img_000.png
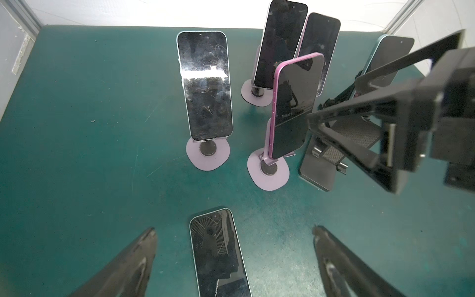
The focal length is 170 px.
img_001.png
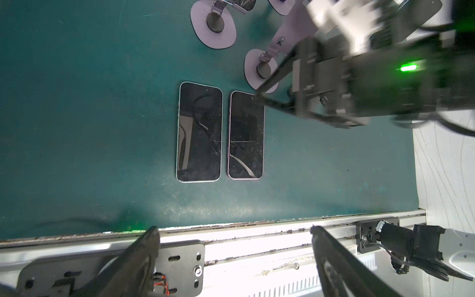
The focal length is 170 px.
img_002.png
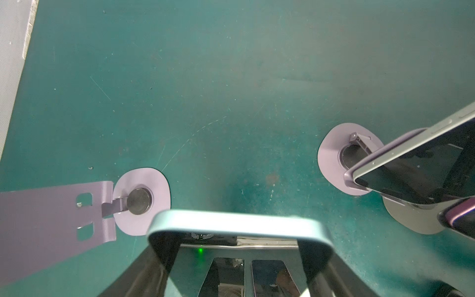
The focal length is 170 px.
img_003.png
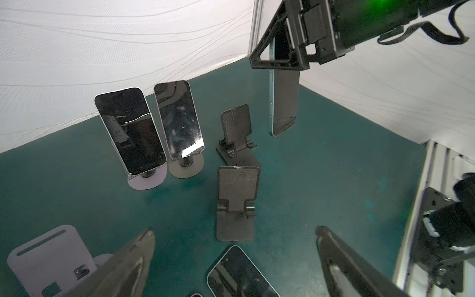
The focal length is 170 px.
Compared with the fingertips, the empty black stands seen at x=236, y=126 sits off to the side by 1 centimetre right.
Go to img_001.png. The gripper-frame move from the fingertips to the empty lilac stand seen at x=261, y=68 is 6 centimetres right, 6 centimetres up and 29 centimetres forward.
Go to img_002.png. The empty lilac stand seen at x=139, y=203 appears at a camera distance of 22 centimetres.
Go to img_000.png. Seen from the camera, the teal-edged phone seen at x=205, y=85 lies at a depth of 25 centimetres.
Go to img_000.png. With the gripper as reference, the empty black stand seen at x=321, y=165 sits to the right.
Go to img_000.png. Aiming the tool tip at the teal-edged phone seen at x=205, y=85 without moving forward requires 4 centimetres left and 5 centimetres up.
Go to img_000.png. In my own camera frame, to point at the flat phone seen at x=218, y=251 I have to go down.
